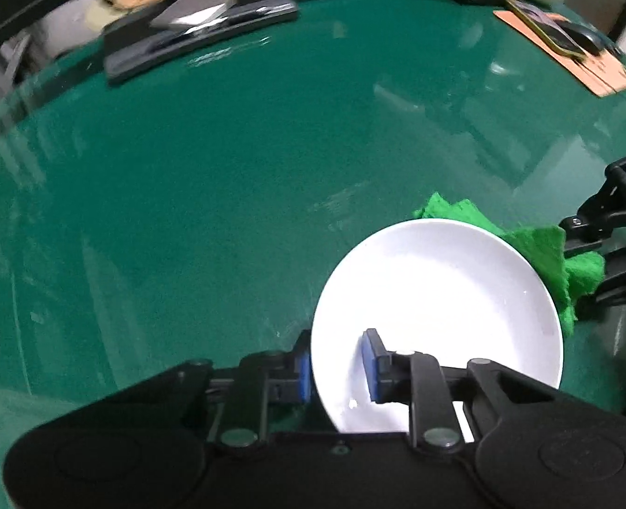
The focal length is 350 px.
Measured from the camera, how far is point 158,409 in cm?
6.5

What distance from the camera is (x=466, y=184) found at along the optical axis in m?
0.228

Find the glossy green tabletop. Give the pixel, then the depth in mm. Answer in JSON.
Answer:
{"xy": [219, 193], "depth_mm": 223}

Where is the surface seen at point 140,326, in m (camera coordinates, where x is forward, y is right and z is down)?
(0.183, -0.102, 0.041)

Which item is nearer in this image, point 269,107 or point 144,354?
point 144,354

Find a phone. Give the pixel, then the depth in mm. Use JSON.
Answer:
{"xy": [544, 26], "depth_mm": 353}

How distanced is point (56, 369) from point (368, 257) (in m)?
0.203

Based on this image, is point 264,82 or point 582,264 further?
point 264,82

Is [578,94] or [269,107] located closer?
[269,107]

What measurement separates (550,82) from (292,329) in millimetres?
396

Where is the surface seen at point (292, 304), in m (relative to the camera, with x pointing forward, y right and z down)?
(0.189, -0.011, 0.027)

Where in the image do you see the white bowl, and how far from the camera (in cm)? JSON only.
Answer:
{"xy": [437, 305], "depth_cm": 14.5}

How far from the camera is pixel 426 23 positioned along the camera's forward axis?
34.2 centimetres

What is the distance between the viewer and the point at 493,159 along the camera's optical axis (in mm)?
240

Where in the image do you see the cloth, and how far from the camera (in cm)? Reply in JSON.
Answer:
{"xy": [549, 254], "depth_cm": 13.6}

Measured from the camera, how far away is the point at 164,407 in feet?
0.217

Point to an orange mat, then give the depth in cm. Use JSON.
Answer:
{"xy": [601, 79], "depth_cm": 32.2}

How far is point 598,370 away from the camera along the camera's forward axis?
0.538 feet

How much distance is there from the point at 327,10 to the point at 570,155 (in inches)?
12.48

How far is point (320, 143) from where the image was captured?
24.2cm

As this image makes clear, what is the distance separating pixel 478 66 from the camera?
30.2 cm

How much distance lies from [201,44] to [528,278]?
0.358 metres
